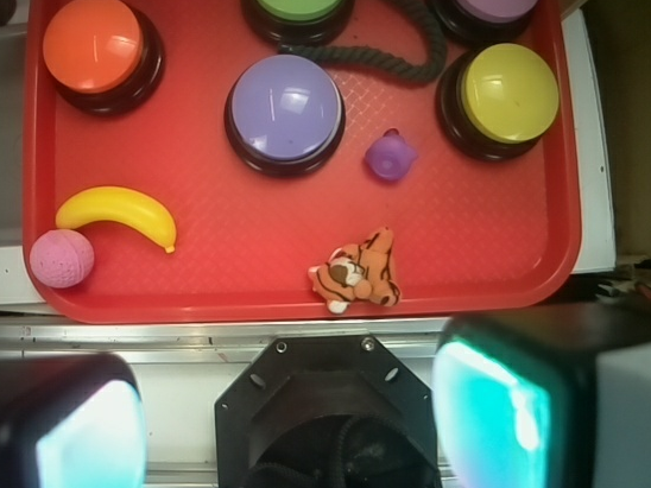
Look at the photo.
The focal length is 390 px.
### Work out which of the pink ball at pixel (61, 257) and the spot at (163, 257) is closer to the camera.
The pink ball at pixel (61, 257)

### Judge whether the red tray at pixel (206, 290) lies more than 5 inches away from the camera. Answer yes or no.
Yes

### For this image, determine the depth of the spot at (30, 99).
About 25.2 centimeters

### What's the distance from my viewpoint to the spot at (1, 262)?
About 27.1 centimeters

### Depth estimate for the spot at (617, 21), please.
About 29.8 centimeters

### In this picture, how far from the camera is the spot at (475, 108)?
About 26.6 centimeters

